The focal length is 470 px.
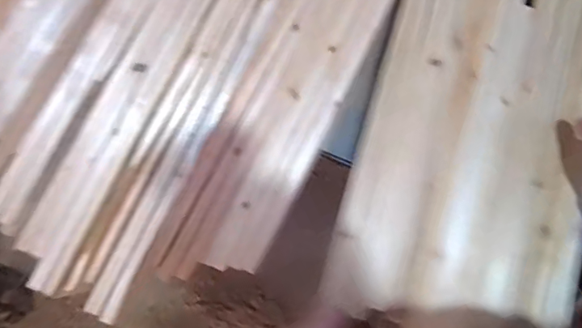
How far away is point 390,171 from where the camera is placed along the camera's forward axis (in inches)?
22.69

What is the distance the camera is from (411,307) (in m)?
0.560

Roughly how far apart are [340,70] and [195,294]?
99.2 cm

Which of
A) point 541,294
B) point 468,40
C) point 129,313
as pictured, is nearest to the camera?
point 541,294

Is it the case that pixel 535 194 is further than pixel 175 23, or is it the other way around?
pixel 175 23

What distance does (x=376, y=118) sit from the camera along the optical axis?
59.4 cm

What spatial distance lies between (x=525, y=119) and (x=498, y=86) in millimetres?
57

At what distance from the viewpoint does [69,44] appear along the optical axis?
2.075ft

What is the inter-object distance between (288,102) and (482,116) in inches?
9.95

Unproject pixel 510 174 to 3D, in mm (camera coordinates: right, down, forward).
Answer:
(280, 13, 556)

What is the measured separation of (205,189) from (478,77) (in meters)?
0.379

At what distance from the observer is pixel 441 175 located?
56.9 centimetres

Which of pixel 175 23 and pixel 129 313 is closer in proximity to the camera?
pixel 175 23

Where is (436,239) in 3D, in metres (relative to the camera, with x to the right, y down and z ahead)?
(0.186, 0.094, 0.569)

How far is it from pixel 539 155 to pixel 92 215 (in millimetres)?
546

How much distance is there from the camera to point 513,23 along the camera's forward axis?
59.0 cm

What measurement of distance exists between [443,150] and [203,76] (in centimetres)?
31.1

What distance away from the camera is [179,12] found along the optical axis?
0.615 metres

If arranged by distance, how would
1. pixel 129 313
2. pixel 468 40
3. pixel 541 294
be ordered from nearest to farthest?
1. pixel 541 294
2. pixel 468 40
3. pixel 129 313

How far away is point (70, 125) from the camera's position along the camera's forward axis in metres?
0.616

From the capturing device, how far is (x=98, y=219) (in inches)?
23.37

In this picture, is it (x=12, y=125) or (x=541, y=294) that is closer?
(x=541, y=294)

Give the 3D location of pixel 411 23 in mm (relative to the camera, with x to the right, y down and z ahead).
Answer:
(166, -190, 609)
